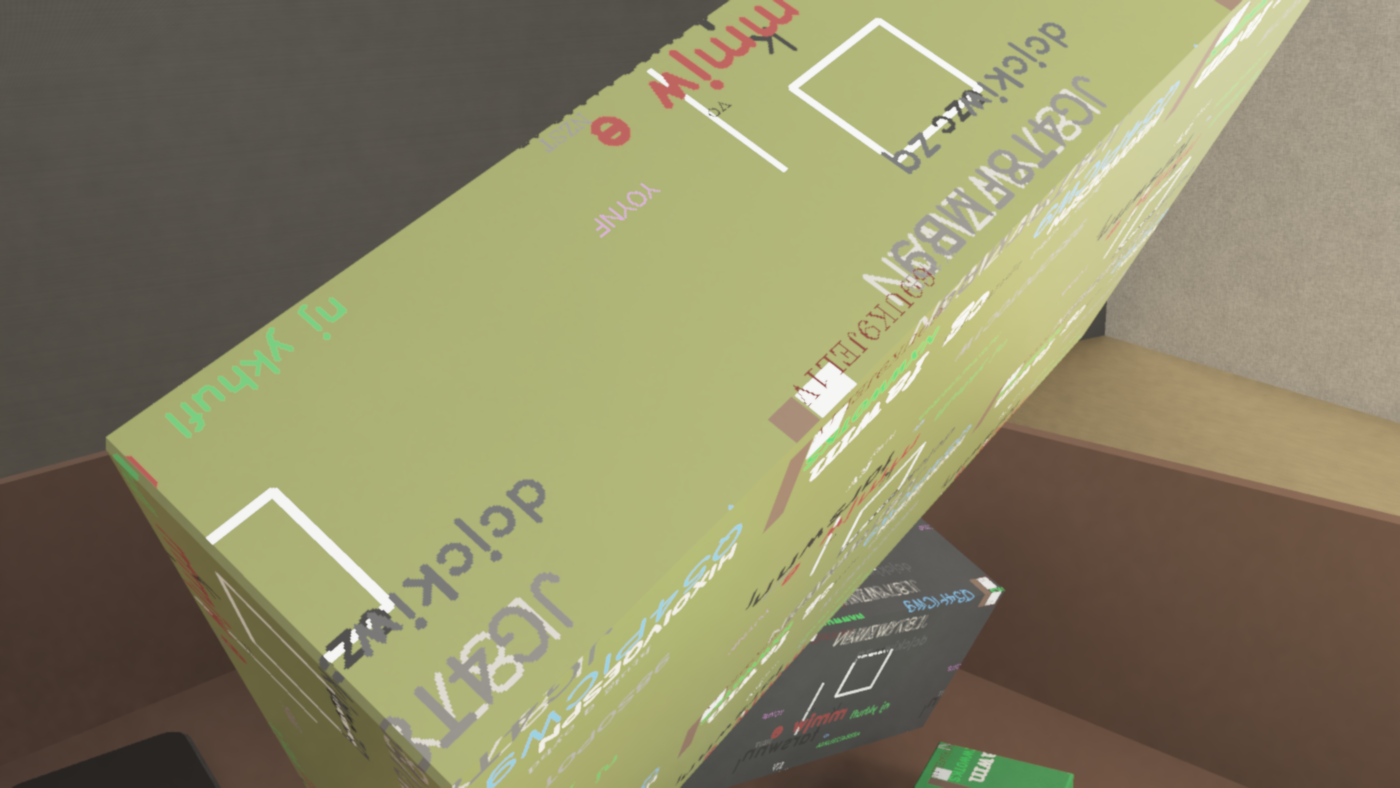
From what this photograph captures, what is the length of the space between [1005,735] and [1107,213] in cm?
31.2

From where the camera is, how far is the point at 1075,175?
180 millimetres

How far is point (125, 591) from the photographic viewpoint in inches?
20.85

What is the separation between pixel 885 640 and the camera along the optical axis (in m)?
0.415

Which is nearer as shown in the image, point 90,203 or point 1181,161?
point 1181,161

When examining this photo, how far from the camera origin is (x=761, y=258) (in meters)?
0.160

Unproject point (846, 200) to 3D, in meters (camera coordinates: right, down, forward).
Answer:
(0.020, -0.026, 0.166)

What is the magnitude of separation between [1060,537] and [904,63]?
34.5cm

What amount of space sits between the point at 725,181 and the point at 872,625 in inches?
10.41

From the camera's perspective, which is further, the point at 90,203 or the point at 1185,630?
the point at 90,203

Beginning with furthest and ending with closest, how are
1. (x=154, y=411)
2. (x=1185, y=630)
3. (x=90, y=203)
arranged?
1. (x=90, y=203)
2. (x=1185, y=630)
3. (x=154, y=411)

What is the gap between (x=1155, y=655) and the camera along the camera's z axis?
18.59 inches

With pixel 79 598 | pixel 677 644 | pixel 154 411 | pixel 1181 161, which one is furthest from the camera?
pixel 79 598

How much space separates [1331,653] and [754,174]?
35.0 centimetres

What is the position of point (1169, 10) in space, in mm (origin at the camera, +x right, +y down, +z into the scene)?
(74, -61, 195)

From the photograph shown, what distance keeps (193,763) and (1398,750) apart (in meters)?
0.441

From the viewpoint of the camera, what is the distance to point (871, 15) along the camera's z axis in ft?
0.612

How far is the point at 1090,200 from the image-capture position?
209mm

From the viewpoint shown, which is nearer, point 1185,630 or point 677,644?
point 677,644

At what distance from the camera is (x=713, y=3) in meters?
2.826

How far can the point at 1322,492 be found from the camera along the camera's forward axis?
251.1cm

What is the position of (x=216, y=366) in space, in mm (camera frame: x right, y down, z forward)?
(-55, -3, 142)

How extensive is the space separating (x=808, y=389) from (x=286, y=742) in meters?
0.128
